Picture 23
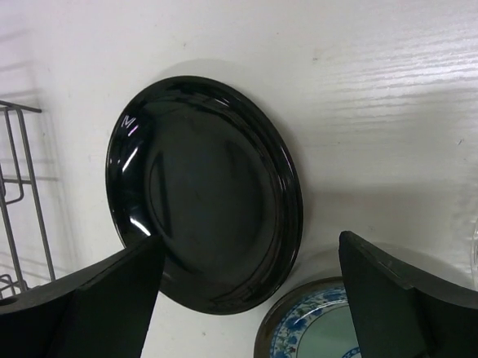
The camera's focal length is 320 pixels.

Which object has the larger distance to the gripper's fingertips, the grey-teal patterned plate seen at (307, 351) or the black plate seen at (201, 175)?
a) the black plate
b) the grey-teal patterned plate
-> b
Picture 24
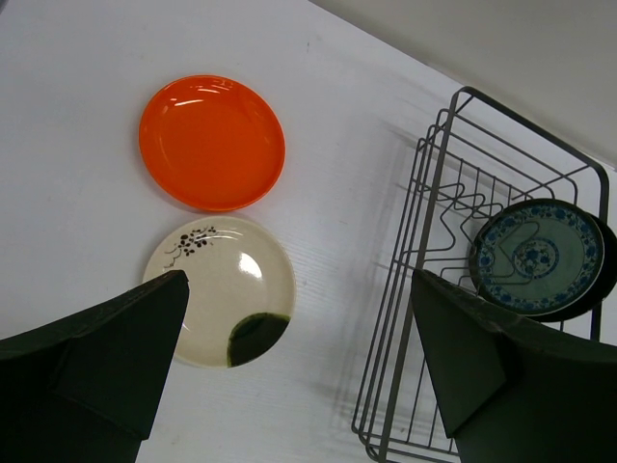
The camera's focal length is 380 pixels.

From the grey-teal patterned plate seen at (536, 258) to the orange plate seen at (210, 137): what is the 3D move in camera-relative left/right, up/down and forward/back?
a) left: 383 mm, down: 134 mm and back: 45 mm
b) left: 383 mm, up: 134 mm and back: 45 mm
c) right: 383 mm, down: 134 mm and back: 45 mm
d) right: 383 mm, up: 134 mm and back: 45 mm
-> b
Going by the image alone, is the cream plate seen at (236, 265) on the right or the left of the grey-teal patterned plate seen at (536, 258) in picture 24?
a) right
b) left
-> b
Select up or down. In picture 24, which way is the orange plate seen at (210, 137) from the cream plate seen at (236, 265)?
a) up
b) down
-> a
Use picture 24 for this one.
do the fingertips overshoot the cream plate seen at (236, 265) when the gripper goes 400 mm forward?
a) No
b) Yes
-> b
